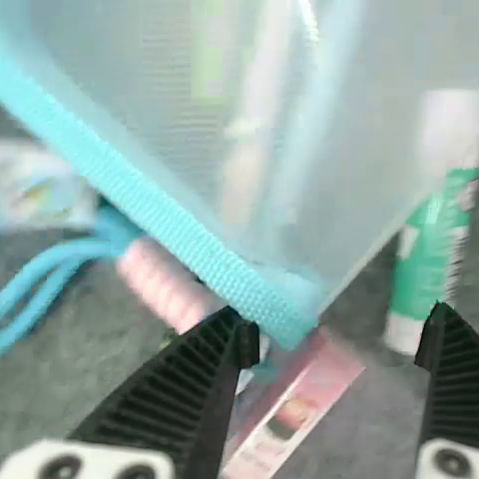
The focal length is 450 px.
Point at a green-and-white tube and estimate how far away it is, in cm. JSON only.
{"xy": [433, 235], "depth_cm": 14.1}
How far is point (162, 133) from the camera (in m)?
0.149
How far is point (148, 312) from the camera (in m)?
0.160
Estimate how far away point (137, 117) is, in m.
0.148
